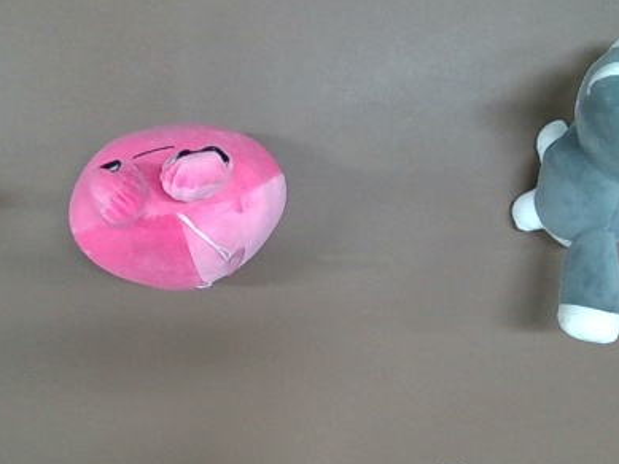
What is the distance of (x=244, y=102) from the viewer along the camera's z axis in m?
0.614

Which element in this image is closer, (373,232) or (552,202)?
(552,202)

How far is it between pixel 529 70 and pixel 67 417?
601 millimetres

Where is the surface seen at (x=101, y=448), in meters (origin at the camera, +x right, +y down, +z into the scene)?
(-0.230, 0.239, 0.662)

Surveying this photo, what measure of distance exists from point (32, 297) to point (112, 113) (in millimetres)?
212

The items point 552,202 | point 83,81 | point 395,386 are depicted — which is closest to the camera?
point 552,202

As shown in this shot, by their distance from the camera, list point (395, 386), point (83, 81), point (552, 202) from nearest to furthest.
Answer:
point (552, 202)
point (83, 81)
point (395, 386)

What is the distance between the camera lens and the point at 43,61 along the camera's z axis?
0.607 meters

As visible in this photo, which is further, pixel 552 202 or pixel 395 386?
pixel 395 386

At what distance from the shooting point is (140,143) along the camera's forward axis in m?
0.504

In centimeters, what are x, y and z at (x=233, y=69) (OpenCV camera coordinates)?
(-7.5, -16.0, 60.9)

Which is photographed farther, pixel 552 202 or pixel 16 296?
pixel 16 296

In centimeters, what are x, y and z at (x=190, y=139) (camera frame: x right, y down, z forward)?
(-9.7, -7.5, 49.9)

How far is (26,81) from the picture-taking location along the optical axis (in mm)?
609

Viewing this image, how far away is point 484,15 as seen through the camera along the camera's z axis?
0.603 metres

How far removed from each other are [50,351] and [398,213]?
397mm

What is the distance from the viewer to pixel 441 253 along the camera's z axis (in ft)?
2.084

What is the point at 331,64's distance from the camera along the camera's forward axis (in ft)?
1.998

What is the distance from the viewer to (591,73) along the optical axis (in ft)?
1.630

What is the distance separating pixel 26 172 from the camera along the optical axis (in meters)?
0.621

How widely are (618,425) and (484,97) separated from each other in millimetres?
381

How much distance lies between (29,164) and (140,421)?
0.296m

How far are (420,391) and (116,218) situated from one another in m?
0.383
